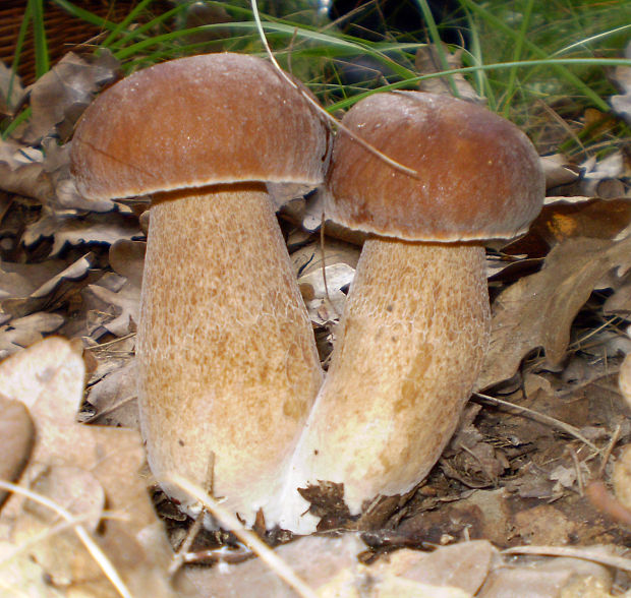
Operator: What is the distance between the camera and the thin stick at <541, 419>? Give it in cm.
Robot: 29.3
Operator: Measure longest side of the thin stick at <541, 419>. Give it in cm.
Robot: 4.6
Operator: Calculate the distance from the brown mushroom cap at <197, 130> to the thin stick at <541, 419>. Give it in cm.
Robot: 15.4
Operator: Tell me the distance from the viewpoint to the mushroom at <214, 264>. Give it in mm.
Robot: 264
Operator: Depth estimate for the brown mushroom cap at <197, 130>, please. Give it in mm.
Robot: 236
